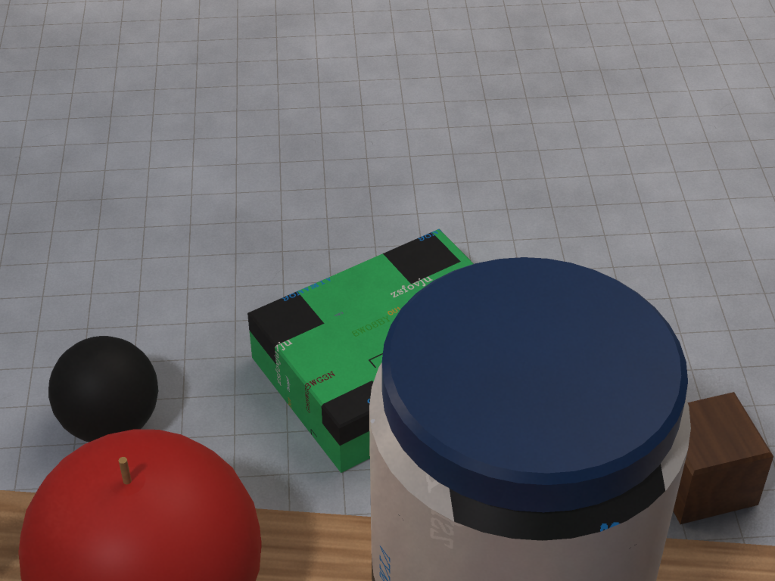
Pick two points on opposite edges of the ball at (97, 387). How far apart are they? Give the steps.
Actual span ~ 3.9 cm
Opposite edges: (49, 399), (155, 373)
Span in pixels = sqrt((155 - 49)**2 + (399 - 373)**2) = 109 px
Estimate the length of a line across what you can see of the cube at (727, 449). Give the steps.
Actual span ~ 4.3 cm
Opposite edges: (718, 514), (735, 394)
Span in pixels = sqrt((735 - 718)**2 + (514 - 394)**2) = 121 px
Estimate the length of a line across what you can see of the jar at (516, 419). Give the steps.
Actual span ~ 8.5 cm
Opposite edges: (369, 419), (689, 419)
Span in pixels = 689 - 369 = 320 px
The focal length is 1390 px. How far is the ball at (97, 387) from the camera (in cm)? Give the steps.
Distance = focal length * actual span / span in pixels = 1390 * 3.9 / 109 = 49.7 cm
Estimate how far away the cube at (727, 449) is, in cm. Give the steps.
Distance = focal length * actual span / span in pixels = 1390 * 4.3 / 121 = 49.4 cm
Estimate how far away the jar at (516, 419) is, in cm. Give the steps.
Distance = focal length * actual span / span in pixels = 1390 * 8.5 / 320 = 36.9 cm
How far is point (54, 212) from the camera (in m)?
0.613
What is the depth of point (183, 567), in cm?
41.2
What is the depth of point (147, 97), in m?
0.673
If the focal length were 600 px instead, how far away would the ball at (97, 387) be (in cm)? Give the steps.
Distance = focal length * actual span / span in pixels = 600 * 3.9 / 109 = 21.5 cm
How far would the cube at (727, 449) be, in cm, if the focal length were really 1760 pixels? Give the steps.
Distance = focal length * actual span / span in pixels = 1760 * 4.3 / 121 = 62.5 cm
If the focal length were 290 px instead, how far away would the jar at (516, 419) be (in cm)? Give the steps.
Distance = focal length * actual span / span in pixels = 290 * 8.5 / 320 = 7.7 cm
